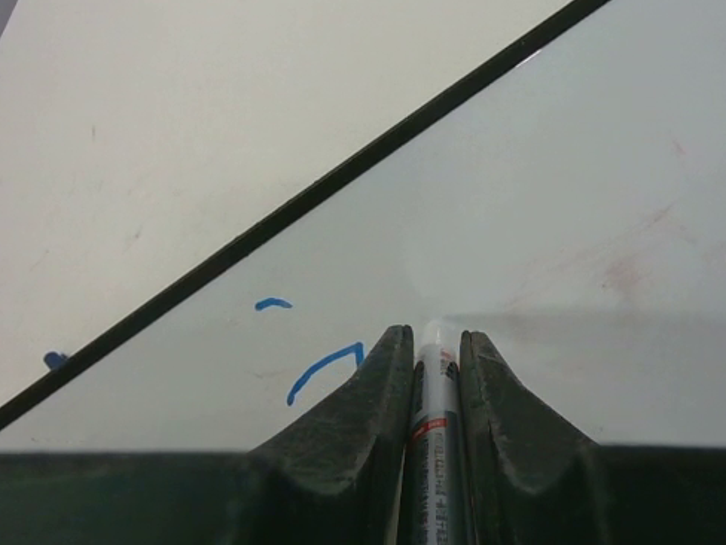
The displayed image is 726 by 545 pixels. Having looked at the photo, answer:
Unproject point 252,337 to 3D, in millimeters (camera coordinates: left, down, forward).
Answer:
(31, 19, 193)

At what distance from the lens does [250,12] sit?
1.898 ft

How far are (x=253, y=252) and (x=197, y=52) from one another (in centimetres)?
46.0

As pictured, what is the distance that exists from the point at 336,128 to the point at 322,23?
0.359ft

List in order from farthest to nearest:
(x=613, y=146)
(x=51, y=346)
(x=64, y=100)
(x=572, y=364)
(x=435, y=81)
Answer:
(x=64, y=100), (x=51, y=346), (x=435, y=81), (x=572, y=364), (x=613, y=146)

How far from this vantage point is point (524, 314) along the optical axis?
0.188 metres

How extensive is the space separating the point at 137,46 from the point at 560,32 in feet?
1.815

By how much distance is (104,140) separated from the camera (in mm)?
602

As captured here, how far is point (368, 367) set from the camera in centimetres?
11.6

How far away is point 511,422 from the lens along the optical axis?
0.087 m

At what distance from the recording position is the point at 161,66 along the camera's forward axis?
60.5 centimetres

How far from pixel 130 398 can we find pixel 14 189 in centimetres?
51.1

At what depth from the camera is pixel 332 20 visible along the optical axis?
20.95 inches

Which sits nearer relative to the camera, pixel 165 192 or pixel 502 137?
pixel 502 137

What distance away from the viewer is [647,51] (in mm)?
165

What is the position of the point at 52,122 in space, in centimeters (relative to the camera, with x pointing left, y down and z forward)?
(28.8, -14.1, 64.5)

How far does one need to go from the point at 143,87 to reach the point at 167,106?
0.042m

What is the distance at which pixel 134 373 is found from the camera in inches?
7.80

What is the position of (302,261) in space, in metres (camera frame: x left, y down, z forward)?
(0.016, -0.003, 0.187)

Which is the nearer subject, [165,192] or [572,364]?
[572,364]

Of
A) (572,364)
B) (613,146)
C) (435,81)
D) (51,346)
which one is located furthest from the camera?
(51,346)

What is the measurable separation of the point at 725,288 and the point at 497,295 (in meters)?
0.070

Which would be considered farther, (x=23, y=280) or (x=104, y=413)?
(x=23, y=280)
